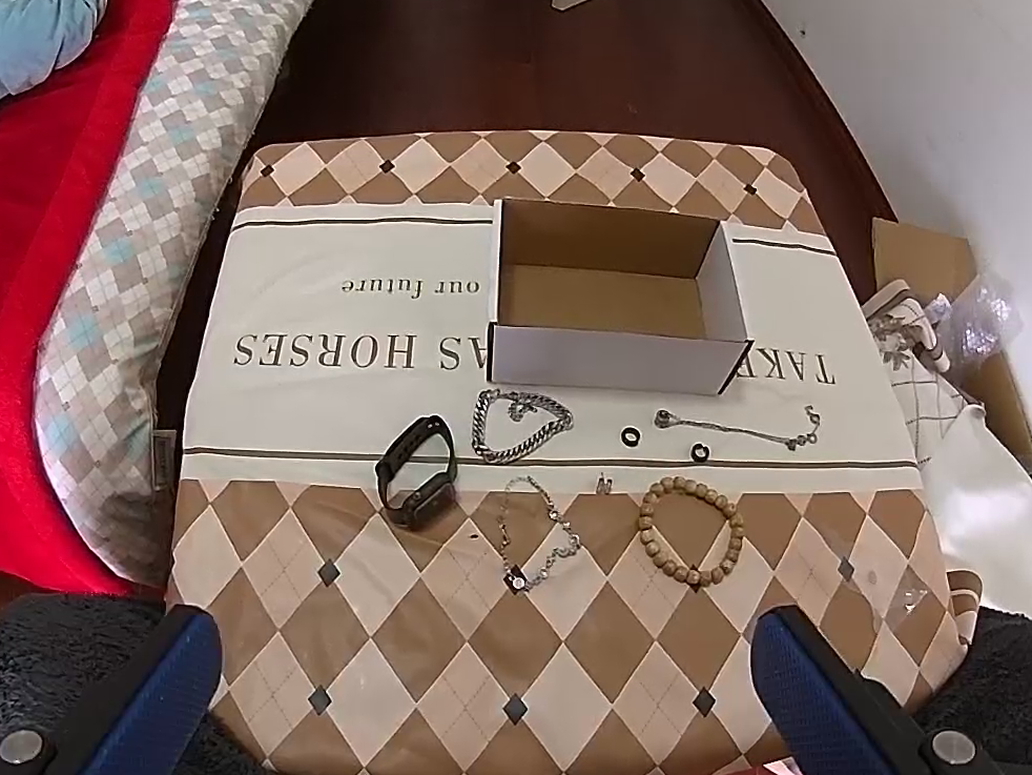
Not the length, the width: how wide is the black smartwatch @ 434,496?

5.4 cm

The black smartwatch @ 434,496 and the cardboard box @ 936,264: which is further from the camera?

the cardboard box

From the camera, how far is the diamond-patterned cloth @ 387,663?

37.4 cm

